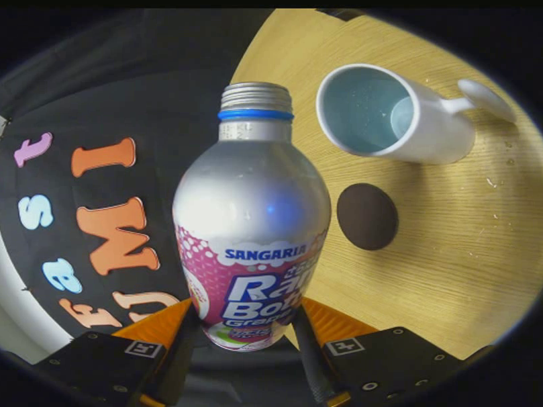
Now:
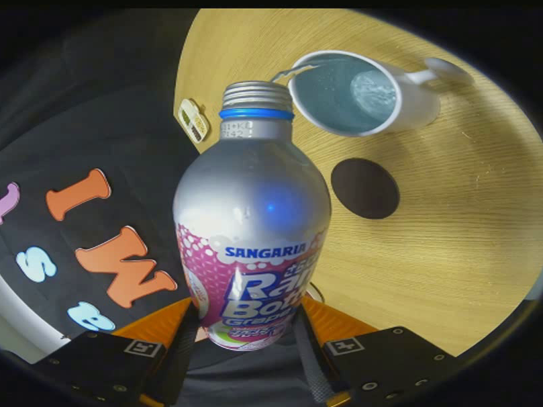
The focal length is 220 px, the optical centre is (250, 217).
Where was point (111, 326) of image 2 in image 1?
[78, 289]
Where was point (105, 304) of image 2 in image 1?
[83, 266]
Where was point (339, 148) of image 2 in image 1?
[356, 170]
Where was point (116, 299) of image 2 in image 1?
[95, 264]
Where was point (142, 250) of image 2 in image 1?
[141, 224]
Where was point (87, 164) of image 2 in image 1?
[123, 132]
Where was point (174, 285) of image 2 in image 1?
[157, 265]
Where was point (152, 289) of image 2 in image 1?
[134, 263]
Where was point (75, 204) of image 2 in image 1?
[97, 165]
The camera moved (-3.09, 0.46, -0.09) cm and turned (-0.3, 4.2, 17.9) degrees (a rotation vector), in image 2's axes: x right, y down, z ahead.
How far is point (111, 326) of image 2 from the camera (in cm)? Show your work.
In image 1: (78, 289)
Lens distortion: too large to triangulate
Depth ≈ 47.1 cm
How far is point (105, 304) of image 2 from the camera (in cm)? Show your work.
In image 1: (83, 266)
Lens distortion: too large to triangulate
Depth ≈ 48.2 cm
